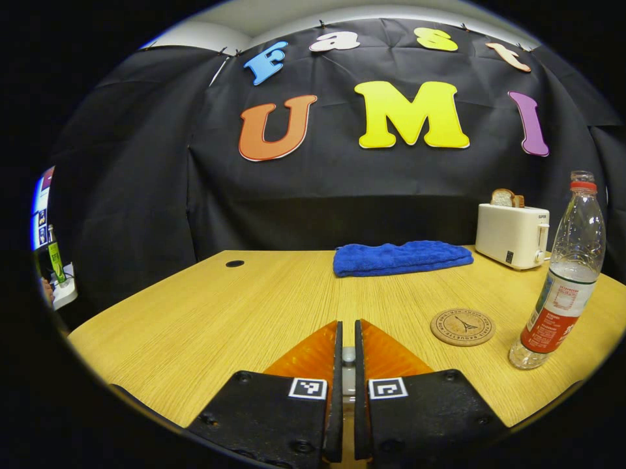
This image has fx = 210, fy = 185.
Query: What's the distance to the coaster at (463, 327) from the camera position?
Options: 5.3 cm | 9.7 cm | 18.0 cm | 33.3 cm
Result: 18.0 cm
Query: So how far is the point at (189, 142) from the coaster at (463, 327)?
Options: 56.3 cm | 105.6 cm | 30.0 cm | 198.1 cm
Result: 105.6 cm
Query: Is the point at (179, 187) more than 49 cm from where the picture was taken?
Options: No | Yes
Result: Yes
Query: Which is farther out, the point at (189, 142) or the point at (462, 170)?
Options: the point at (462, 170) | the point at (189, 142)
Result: the point at (189, 142)
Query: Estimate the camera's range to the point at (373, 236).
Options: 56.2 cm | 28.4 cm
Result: 56.2 cm
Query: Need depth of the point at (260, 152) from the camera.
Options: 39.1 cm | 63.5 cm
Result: 63.5 cm
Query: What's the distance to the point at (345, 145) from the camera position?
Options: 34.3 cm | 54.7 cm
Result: 54.7 cm
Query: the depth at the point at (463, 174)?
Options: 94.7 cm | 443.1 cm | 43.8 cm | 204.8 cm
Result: 43.8 cm
